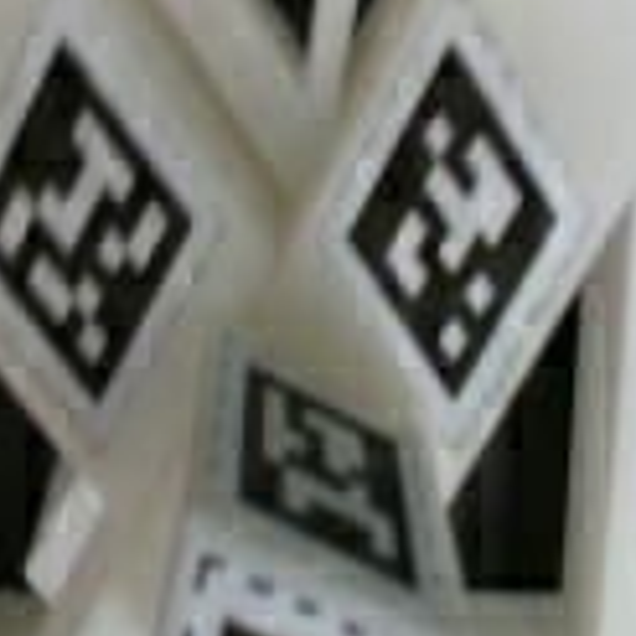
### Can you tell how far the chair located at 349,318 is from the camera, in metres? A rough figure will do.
Close to 0.10 metres.

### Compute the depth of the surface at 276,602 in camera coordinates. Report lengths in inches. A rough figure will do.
It's about 3 inches away.

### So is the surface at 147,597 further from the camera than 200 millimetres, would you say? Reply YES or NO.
NO

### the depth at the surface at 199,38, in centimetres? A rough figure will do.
Estimated at 11 centimetres.

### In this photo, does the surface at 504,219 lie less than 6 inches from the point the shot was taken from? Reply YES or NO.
YES

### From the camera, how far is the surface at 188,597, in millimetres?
Looks like 77 millimetres.

